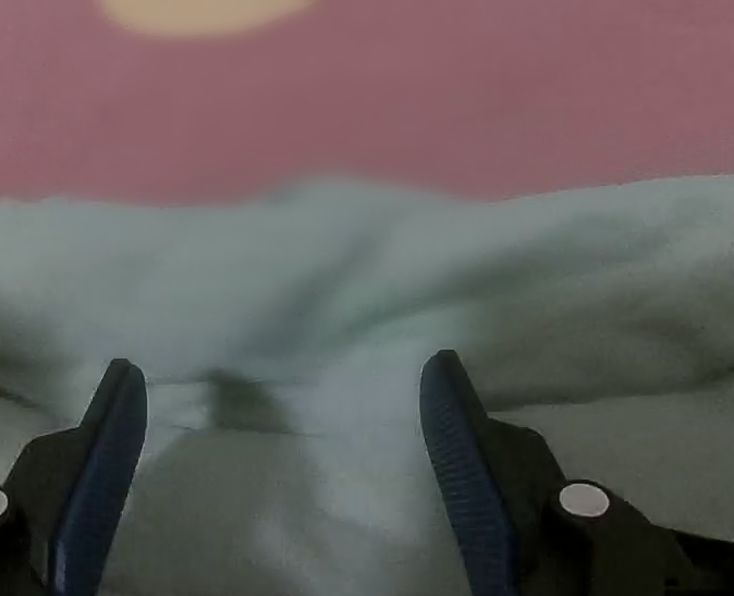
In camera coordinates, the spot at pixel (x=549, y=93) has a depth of 256 millimeters.
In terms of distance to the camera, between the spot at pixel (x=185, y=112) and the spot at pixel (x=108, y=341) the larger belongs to the spot at pixel (x=185, y=112).
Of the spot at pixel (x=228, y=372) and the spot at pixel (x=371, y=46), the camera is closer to the spot at pixel (x=228, y=372).
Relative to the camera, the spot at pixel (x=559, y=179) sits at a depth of 229 millimeters.
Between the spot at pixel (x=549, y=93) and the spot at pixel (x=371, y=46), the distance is 78 millimeters.
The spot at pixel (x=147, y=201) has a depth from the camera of 221 millimeters.
